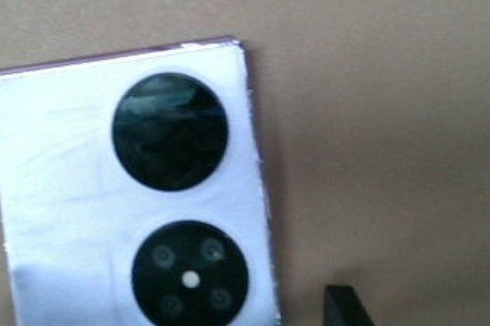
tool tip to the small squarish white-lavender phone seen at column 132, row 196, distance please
I estimate 1.4in.

